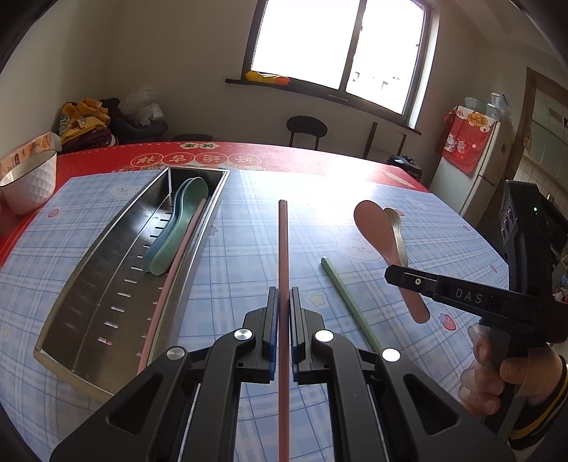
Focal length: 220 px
Q1. Straight-line distance, point (430, 102) to point (195, 326) (centimeters)?
A1. ~210.1 cm.

Q2. For my depth test, please say which of point (430, 102) and point (153, 373) is the farther object.
A2. Point (430, 102).

Q3. Quick one: point (240, 109) nearer the lens than point (123, 223)? (yes/no)
A3. No.

Q4. Measured from the camera, is point (201, 235) farther than point (195, 326)? (yes/no)
A4. Yes.

